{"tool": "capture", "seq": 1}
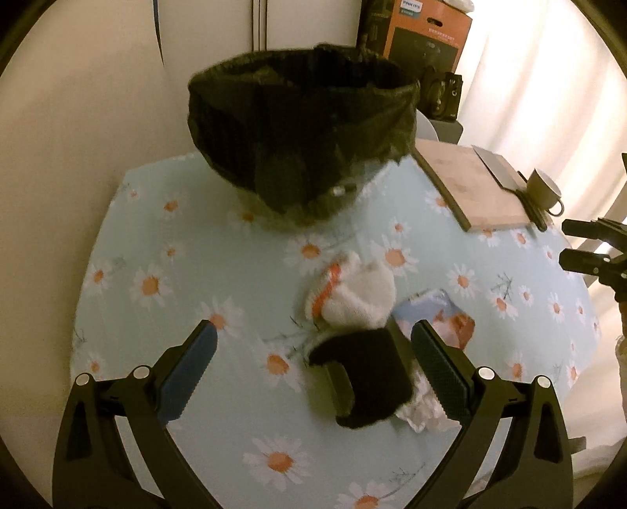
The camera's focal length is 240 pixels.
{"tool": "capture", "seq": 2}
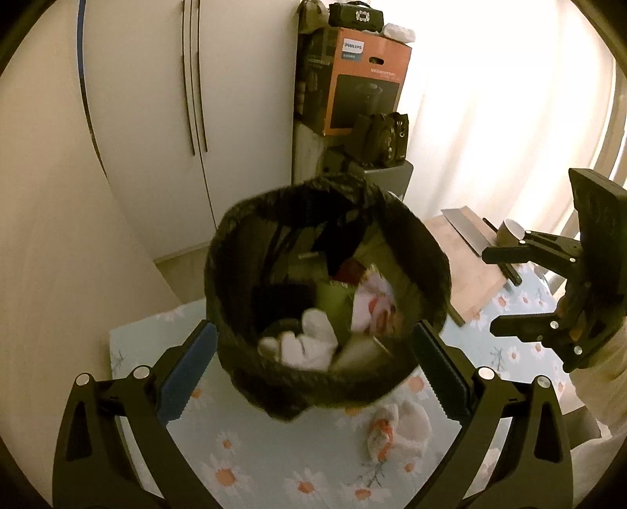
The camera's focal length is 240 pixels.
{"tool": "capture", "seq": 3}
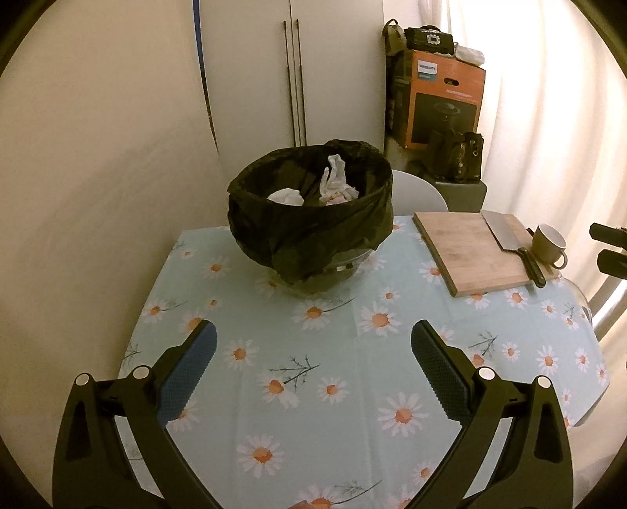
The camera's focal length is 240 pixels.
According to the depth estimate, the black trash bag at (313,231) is 27.5 centimeters from the camera.
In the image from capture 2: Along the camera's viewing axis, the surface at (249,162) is 117.8 centimeters out.
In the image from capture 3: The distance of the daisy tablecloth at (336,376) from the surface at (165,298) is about 34.8 centimeters.
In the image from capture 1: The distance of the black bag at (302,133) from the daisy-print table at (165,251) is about 22.9 centimeters.
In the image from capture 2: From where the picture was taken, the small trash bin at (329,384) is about 13.7 centimeters away.
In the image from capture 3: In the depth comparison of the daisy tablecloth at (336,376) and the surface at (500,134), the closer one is the daisy tablecloth at (336,376).
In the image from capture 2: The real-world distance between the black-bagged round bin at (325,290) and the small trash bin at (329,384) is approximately 17.3 centimeters.
